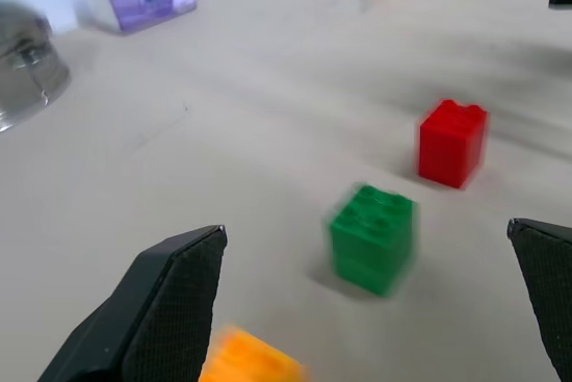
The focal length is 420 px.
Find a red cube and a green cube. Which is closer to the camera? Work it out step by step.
Red cube: at (452, 142), depth ~ 23.2 cm
Green cube: at (373, 237), depth ~ 18.1 cm
Comparison: 18.1 < 23.2
Answer: green cube
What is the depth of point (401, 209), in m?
0.187
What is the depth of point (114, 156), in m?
0.326
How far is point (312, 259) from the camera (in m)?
0.220
